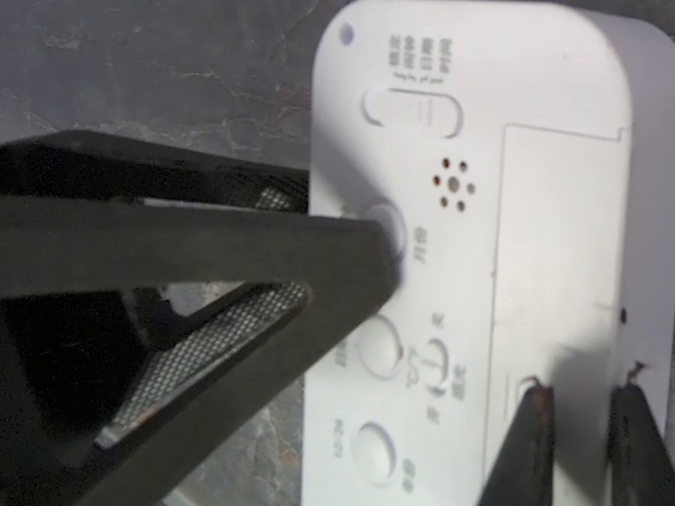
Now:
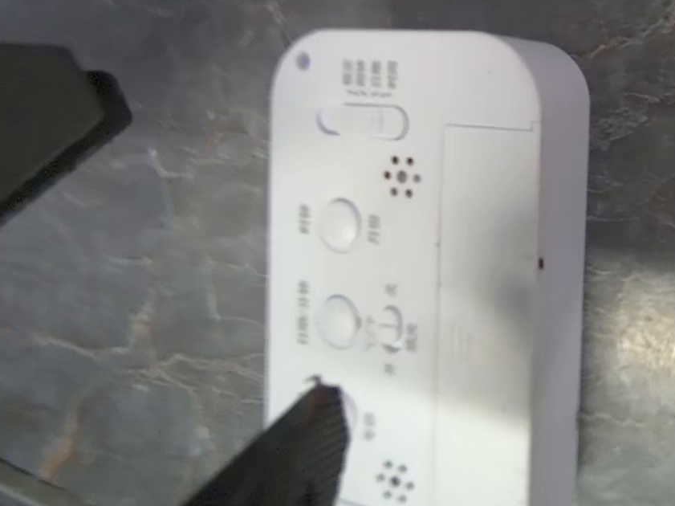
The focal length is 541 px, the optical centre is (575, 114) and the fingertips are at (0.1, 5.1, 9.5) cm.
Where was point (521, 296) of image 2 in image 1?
[595, 352]
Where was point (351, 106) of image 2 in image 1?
[397, 92]
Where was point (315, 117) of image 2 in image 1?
[358, 103]
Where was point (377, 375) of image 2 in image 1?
[419, 419]
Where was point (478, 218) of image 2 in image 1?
[544, 246]
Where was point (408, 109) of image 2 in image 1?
[464, 101]
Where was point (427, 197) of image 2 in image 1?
[482, 214]
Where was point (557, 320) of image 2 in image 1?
[639, 381]
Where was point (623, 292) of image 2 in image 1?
out of view
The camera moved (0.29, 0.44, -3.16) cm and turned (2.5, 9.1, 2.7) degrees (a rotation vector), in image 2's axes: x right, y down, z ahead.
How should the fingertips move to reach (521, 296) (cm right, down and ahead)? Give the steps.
Same point in image 1: (595, 352)
Lens distortion: small
With the camera's turn undone = (595, 352) rotated by (-2.5, -9.1, -2.7) degrees = (520, 383)
Disparity in y = 383 - 296 = 87 px
Pixels from centre = 383 - 114 = 269 px
Depth = (focal length * move down - pixels from centre * move ahead) / disparity = (541 * 0.44 - 269 * (-3.16)) / 87 = (238.04 - (-850.04)) / 87 = 1088.08 / 87 = 12.5 cm
Right of the camera: about -1.3 cm
Down from the camera: about 3.9 cm
Offset = (right, down, depth) - fingertips = (-1.3, 3.9, 12.5) - (0.1, 5.1, 9.5) = (-1.4, -1.2, 3.0) cm
Between the fingers? no
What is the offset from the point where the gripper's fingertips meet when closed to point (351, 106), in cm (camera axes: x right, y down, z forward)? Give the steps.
Same point in image 1: (397, 92)
Lens distortion: small
With the camera's turn undone = (397, 92) rotated by (-2.5, -9.1, -2.7) degrees = (295, 126)
Disparity in x = 295 - 351 = -56 px
Pixels from centre = 295 - 575 = -280 px
Depth = (focal length * move right - pixels from centre * move ahead) / disparity = (541 * 0.29 - (-280) * (-3.16)) / (-56) = (156.89 - 884.8) / (-56) = -727.91 / (-56) = 13.0 cm
Right of the camera = (x - centre x) * depth / focal length = (351 - 575) * 13.0 / 541 = -5.4 cm
Down from the camera = (y - centre y) * depth / focal length = (106 - 114) * 13.0 / 541 = -0.2 cm
Offset = (right, down, depth) - fingertips = (-5.4, -0.2, 13.0) - (0.1, 5.1, 9.5) = (-5.5, -5.3, 3.5) cm
Between the fingers? no
